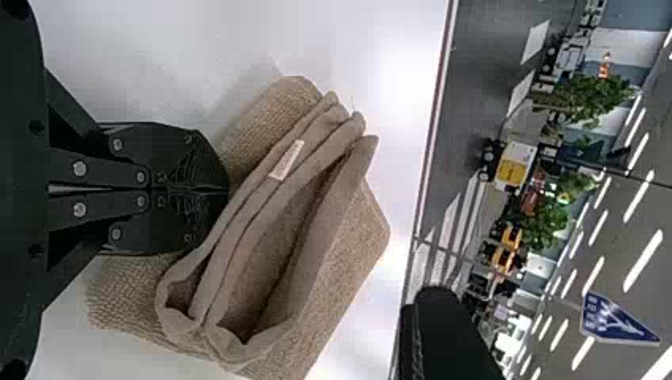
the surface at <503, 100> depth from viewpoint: 4.60 m
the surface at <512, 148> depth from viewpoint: 5.24 m
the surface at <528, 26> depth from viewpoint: 4.39 m
